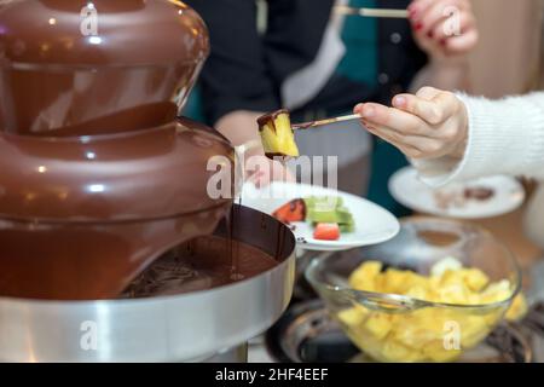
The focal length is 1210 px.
Question: What's the pineapple chunk seen at (x=277, y=134)'s width? Reply in plain English.
Answer: 0.03 m

Question: What's the glass bowl's width? Reply in plain English.
Answer: 0.20 m

Question: How long is the fruit piece on plate seen at (x=329, y=212) please? Reply in plain English.
Answer: It measures roughly 0.06 m.

Question: Can you estimate how long the white plate seen at (x=357, y=206) is? Reply in plain English.
Answer: Around 0.16 m long.

